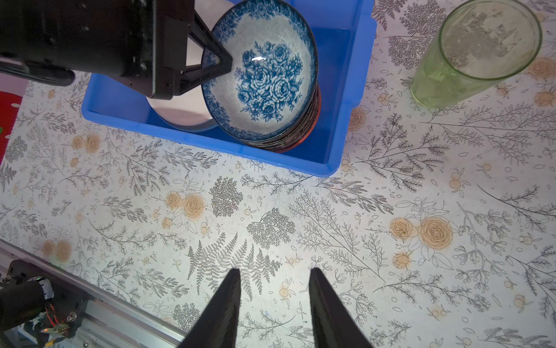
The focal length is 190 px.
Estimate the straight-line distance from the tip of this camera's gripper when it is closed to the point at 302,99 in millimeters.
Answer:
165

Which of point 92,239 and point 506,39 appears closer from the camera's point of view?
point 506,39

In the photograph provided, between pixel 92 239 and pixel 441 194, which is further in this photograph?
pixel 92 239

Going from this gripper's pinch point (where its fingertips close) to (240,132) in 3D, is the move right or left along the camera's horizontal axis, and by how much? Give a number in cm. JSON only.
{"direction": "left", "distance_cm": 3.6}

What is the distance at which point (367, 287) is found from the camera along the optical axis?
0.266 m

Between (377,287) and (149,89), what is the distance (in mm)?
328

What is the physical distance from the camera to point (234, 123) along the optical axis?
0.217 m

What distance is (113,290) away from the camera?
0.347m

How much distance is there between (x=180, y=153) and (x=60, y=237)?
0.979ft

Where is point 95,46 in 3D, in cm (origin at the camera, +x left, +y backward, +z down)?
(10.4, -11.4, -6.7)

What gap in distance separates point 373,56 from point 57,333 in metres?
0.680

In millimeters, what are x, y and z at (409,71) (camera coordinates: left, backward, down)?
(-199, -289, -135)

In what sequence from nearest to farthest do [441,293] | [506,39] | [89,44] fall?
[89,44], [506,39], [441,293]

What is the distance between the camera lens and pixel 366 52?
20.6 centimetres

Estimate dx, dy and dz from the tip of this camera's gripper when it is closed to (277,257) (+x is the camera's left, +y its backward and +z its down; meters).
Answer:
(-0.005, -0.200, 0.074)

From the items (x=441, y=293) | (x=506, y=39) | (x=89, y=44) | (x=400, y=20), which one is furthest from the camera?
(x=400, y=20)

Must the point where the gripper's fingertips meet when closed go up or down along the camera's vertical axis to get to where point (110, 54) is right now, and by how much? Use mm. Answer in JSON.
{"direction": "up", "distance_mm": 117}

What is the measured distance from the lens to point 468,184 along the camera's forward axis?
25.6cm

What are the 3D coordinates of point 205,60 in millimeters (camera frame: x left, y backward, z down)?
(71, -200, -104)

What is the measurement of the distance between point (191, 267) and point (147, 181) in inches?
6.57

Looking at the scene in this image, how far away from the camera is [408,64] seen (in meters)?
0.290

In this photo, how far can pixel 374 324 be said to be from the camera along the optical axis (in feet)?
0.850

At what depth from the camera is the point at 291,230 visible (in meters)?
0.295

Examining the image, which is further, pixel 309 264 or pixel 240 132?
pixel 309 264

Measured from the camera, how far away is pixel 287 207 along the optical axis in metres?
0.301

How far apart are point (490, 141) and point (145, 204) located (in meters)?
0.537

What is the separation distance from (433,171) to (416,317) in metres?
0.180
